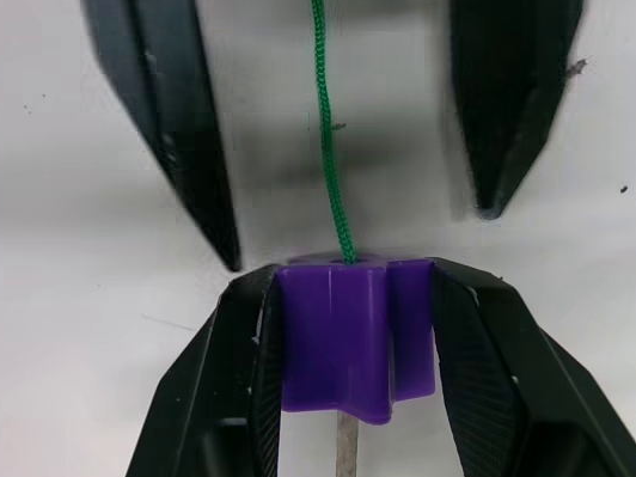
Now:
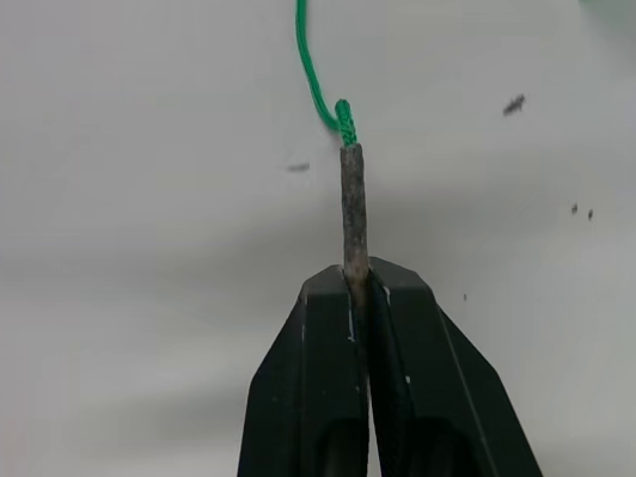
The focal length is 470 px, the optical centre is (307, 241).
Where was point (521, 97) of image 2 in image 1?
[583, 61]
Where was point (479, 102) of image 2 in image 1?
hidden
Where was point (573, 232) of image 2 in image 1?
[620, 216]
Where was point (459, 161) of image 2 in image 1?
hidden
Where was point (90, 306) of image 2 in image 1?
[94, 272]
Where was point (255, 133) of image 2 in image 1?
[283, 84]
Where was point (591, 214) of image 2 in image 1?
out of view
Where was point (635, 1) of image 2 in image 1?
out of view
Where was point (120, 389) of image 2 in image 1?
[127, 362]
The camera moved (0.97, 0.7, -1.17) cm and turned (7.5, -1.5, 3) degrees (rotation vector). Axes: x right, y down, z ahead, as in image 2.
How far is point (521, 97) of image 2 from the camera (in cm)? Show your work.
Same point in image 1: (583, 61)
Lens distortion: small
Corrected for the turn = (583, 61) rotated by (-7.5, 1.5, -3) degrees = (580, 113)
Disparity in x = 580 - 521 = 59 px
Pixels from centre = 580 - 307 = 273 px
Depth = (focal length · move right - pixels from centre · move ahead) / disparity = (470 · 0.97 - 273 · (-1.17)) / 59 = (455.9 - (-319.41)) / 59 = 775.31 / 59 = 13.1 cm
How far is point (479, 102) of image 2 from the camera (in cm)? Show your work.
Same point in image 1: hidden, so can't triangulate
Estimated depth ≈ 12.7 cm
